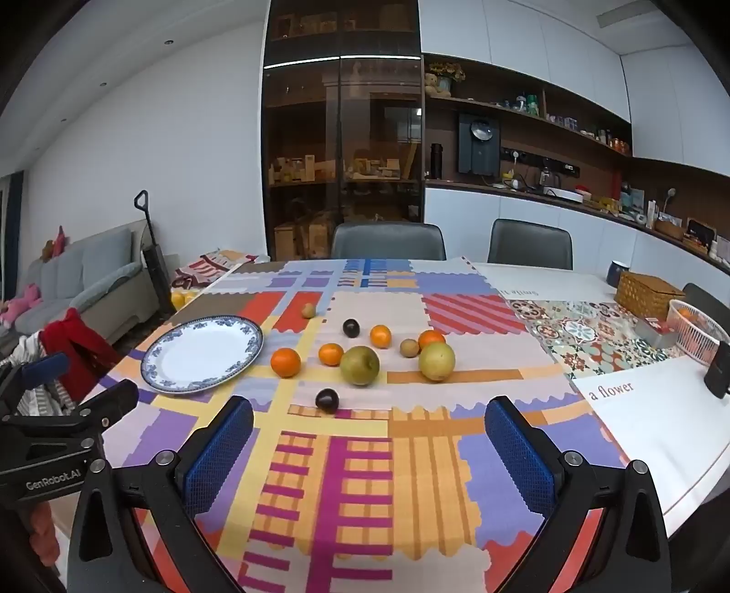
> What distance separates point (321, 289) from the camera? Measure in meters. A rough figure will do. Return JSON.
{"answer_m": 0.64}
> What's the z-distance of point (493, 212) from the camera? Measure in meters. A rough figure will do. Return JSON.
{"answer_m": 1.24}
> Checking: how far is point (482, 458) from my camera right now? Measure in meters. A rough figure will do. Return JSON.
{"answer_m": 0.24}
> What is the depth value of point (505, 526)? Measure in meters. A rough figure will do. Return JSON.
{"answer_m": 0.17}
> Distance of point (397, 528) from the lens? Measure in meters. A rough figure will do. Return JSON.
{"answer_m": 0.18}
